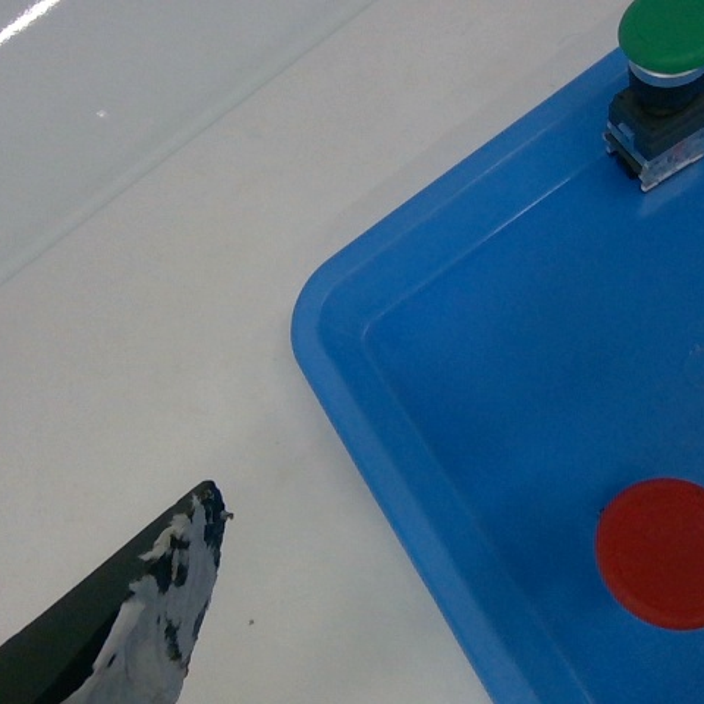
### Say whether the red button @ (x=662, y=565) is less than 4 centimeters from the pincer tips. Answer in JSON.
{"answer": false}

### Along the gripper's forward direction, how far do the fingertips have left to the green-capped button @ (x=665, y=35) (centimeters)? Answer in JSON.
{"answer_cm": 15.6}

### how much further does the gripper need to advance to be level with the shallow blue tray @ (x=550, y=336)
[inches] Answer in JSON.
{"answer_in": 6.1}

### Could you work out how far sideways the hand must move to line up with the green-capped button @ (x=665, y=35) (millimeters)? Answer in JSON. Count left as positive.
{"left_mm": -75}

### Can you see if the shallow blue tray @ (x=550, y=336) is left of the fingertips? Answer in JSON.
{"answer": false}

